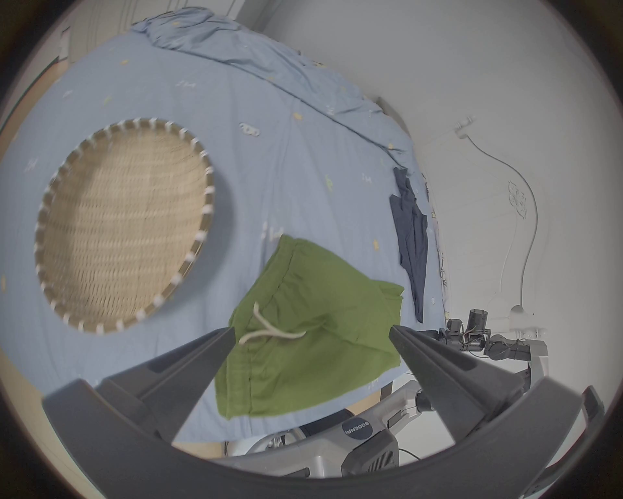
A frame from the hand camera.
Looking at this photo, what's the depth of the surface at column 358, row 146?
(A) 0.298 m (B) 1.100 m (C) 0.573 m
(C) 0.573 m
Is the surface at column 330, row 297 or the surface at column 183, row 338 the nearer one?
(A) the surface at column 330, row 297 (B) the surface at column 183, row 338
(B) the surface at column 183, row 338
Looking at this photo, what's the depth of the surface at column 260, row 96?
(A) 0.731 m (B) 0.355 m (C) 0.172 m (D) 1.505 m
(B) 0.355 m
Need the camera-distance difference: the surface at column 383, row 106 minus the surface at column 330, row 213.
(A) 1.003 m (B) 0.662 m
(B) 0.662 m
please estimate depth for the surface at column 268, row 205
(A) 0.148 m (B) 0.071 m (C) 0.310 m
(C) 0.310 m
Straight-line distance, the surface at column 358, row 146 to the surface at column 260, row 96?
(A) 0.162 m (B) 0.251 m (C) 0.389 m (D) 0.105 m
(C) 0.389 m
